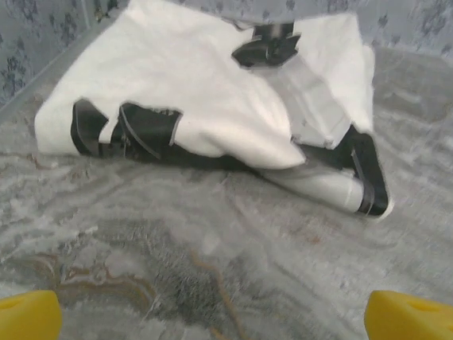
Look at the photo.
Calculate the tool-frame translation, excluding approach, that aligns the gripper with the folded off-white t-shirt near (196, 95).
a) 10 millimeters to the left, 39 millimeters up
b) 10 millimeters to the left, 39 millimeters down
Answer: a
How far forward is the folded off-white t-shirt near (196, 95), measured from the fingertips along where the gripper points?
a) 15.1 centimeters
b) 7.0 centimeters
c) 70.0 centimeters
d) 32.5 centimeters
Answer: a
